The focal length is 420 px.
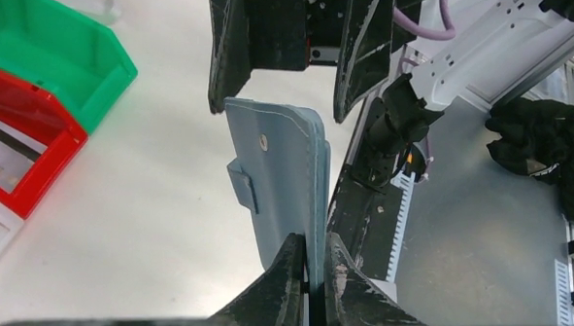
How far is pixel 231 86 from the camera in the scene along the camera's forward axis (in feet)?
0.863

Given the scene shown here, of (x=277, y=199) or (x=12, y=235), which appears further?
(x=12, y=235)

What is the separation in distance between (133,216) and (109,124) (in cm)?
13.1

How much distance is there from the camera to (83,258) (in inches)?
18.63

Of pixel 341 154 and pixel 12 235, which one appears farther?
pixel 341 154

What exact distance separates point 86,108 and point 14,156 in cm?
9.4

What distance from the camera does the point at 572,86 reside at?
44.49 inches

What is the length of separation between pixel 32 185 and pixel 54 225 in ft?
0.173

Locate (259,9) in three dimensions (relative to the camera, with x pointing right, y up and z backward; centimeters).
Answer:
(-1.7, 10.1, -28.5)

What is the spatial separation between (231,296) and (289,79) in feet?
1.257

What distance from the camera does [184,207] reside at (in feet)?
1.789

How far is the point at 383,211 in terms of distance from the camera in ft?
2.173

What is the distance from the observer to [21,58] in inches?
22.31

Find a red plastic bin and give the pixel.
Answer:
[47,120]

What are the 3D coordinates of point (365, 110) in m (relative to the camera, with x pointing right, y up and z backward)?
(0.144, 0.095, -0.763)

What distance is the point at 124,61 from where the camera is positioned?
56.9cm

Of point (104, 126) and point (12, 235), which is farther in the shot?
point (104, 126)

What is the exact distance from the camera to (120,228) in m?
0.503
